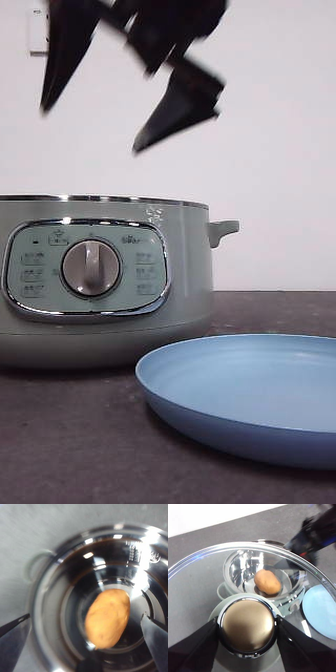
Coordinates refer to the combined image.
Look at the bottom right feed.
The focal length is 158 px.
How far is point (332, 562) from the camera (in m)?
0.636
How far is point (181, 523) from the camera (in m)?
0.753
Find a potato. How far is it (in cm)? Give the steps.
Location: (267, 581)
Endpoints: (257, 571), (276, 594)
Size in the image = √((276 - 257)² + (594 - 571)²) = 30 px
Actual size ≈ 8.4 cm
Distance = focal length × actual size / size in the image = 158 × 8.4 / 30 = 44.2 cm
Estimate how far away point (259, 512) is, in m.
0.862
